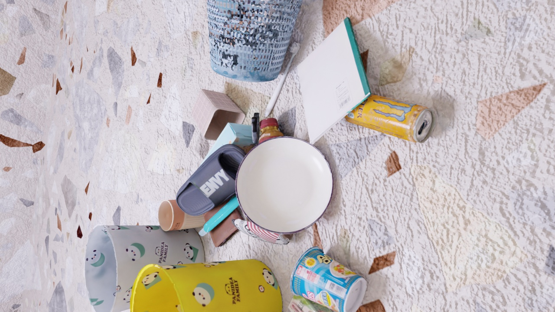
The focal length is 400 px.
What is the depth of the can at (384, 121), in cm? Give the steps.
Opposite edges: (351, 110), (430, 133)
Actual span ≈ 13.6 cm
Apparent span = √((430 - 351)² + (133 - 110)²) = 82 px
Depth = focal length · actual span / apparent span = 400 · 13.6 / 82 = 66.3 cm
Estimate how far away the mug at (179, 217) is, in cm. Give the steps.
Opposite edges: (158, 216), (204, 216)
Actual span ≈ 12.6 cm
Apparent span = 204 - 158 = 46 px
Depth = focal length · actual span / apparent span = 400 · 12.6 / 46 = 109.6 cm
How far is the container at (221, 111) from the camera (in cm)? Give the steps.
Opposite edges: (192, 112), (244, 117)
Actual span ≈ 13.2 cm
Apparent span = √((244 - 192)² + (117 - 112)²) = 52 px
Depth = focal length · actual span / apparent span = 400 · 13.2 / 52 = 101.5 cm
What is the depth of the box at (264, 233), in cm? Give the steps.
Opposite edges: (232, 223), (289, 241)
Actual span ≈ 13.2 cm
Apparent span = √((289 - 232)² + (241 - 223)²) = 60 px
Depth = focal length · actual span / apparent span = 400 · 13.2 / 60 = 88.0 cm
